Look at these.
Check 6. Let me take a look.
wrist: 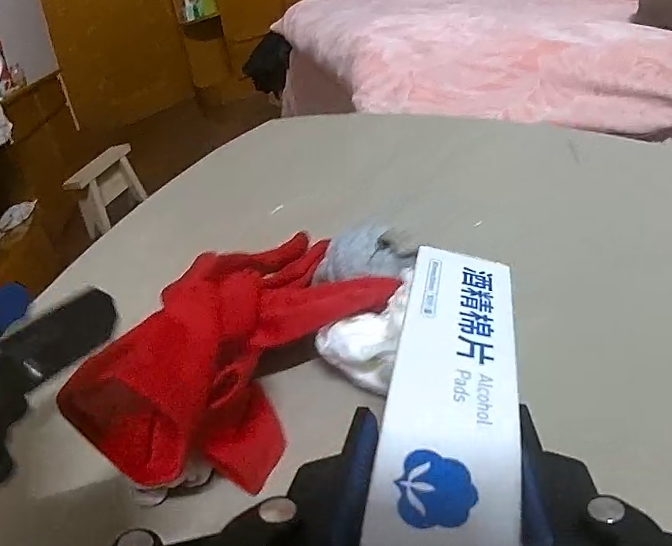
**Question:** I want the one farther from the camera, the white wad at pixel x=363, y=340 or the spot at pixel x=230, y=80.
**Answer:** the spot at pixel x=230, y=80

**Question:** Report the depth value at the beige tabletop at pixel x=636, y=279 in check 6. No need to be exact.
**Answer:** 23cm

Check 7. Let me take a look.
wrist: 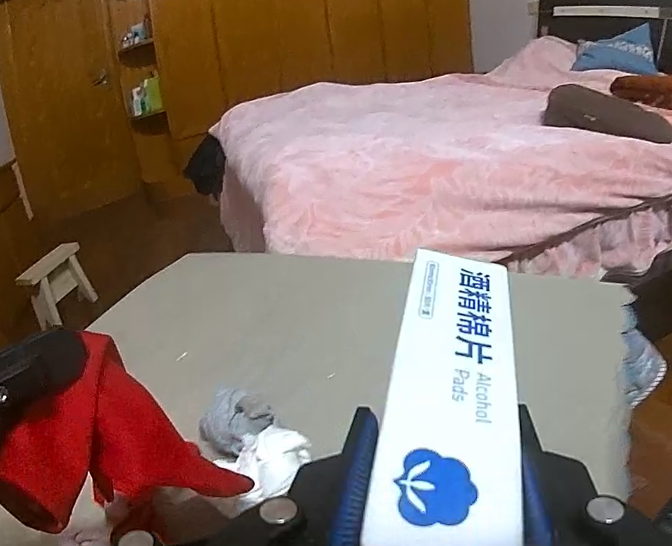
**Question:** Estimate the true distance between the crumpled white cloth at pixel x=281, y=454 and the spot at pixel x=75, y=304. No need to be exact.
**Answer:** 201cm

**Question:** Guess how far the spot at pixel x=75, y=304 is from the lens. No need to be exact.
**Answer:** 191cm

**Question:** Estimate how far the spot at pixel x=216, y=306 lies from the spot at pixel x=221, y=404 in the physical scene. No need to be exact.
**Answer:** 22cm

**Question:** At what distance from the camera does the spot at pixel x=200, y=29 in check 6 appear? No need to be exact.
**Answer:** 284cm

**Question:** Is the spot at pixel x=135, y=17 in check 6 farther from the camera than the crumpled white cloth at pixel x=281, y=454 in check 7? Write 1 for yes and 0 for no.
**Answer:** 1

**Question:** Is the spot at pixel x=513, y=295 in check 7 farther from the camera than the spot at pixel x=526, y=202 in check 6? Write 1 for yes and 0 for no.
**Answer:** 1

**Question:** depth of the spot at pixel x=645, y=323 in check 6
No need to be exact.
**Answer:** 20cm

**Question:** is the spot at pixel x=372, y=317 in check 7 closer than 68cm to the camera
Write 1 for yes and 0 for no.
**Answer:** 1

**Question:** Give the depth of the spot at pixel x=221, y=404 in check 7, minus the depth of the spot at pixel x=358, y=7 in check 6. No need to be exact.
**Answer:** -96cm

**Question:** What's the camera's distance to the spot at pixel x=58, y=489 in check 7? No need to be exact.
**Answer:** 12cm

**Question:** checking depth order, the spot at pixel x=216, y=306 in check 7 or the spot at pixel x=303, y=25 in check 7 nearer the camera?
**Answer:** the spot at pixel x=216, y=306 in check 7

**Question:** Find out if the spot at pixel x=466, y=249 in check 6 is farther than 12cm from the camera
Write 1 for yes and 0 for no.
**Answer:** 1

